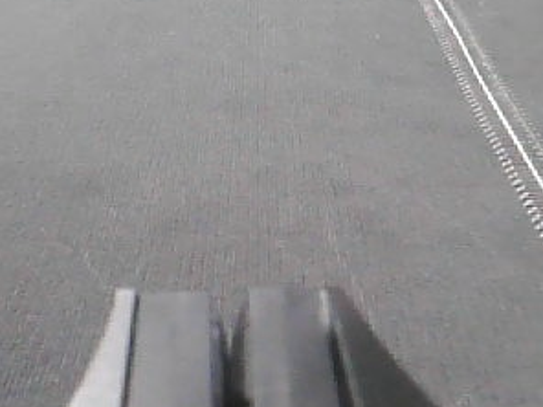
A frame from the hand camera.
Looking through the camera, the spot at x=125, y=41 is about 662 mm away.
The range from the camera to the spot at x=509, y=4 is 747 mm.
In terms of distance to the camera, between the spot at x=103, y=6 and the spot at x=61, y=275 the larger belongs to the spot at x=103, y=6.
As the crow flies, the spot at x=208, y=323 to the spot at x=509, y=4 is 699 mm.
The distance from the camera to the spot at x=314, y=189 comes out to 463 mm.
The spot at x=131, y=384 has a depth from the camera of 93 mm.
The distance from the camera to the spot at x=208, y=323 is 101 mm.
